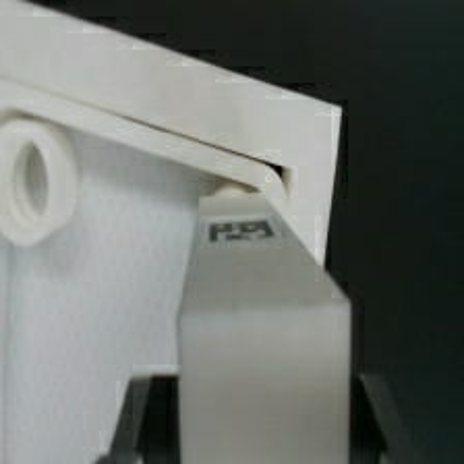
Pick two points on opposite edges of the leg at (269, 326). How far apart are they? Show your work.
Physical span: about 3.4 cm
Opposite edges: (179, 326), (349, 326)
Span in the image = 349 - 179 = 170 px
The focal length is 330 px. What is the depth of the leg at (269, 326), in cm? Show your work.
Depth = focal length * physical span / span in the image = 330 * 3.4 / 170 = 6.6 cm
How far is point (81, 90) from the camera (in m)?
0.156
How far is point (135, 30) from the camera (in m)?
0.180
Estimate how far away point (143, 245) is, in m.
0.185
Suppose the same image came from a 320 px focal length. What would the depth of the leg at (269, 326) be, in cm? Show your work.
Depth = focal length * physical span / span in the image = 320 * 3.4 / 170 = 6.4 cm
